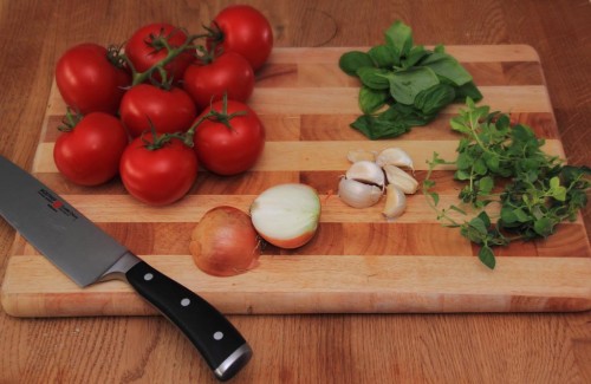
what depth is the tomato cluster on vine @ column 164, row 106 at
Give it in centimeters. approximately 101.9 cm
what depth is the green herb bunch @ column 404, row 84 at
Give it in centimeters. approximately 108.6 cm
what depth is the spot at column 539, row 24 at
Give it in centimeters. approximately 125.7 cm
